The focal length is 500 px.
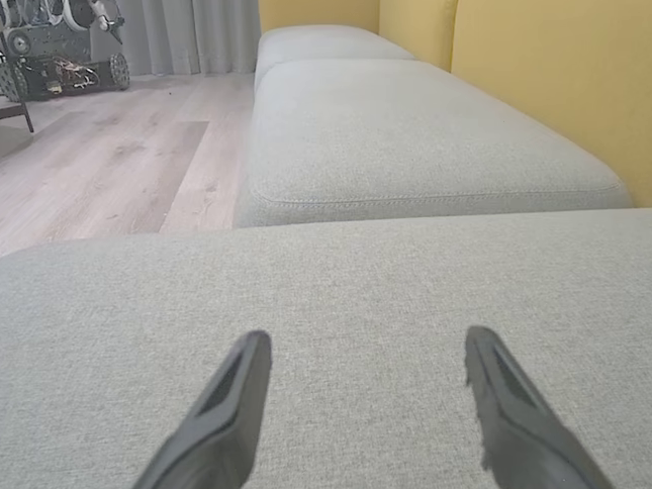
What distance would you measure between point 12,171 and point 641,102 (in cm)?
189.5

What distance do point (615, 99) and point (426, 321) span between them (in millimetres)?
666

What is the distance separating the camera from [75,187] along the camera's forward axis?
1652 mm

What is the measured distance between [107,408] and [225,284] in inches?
5.10

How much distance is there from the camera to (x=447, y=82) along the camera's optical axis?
1.17 m

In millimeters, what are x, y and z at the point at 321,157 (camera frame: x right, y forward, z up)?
(-4, 708, 120)

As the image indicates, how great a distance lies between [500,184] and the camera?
2.141ft

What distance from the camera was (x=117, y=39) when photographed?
3.11 m

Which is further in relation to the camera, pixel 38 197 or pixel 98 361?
pixel 38 197

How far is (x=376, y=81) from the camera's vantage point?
3.783 ft

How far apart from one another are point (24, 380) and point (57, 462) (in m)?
0.08

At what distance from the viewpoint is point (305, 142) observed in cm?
76.3

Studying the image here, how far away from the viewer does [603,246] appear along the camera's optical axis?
1.308ft

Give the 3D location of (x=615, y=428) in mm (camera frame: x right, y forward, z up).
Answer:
(145, 227, -92)

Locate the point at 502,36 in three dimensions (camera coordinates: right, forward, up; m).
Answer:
(0.422, 1.199, 0.494)

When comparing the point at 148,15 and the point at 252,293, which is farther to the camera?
the point at 148,15

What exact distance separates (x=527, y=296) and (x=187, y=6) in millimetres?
3650

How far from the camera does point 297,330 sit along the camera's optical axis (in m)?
0.31

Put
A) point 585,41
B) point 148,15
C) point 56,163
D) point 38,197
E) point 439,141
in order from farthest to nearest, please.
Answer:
point 148,15, point 56,163, point 38,197, point 585,41, point 439,141

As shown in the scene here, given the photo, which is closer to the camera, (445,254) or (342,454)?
(342,454)

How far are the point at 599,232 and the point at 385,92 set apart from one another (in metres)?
0.70

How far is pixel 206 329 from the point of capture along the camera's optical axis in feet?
1.05

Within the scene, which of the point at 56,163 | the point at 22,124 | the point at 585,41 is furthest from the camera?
the point at 22,124
